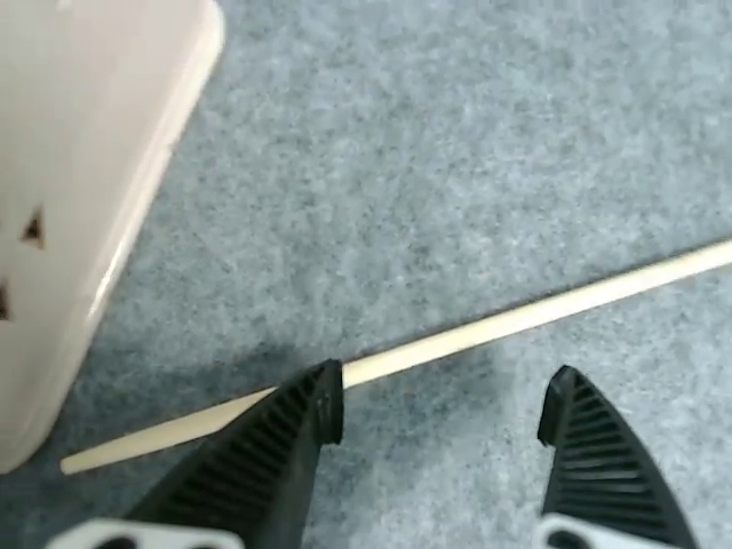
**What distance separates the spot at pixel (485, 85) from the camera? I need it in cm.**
15

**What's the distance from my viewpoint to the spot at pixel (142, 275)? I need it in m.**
0.13

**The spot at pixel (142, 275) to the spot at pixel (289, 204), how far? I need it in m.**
0.04

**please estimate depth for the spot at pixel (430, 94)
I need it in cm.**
15

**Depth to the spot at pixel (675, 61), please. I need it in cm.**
16

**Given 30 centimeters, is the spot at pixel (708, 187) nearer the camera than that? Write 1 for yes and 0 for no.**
1

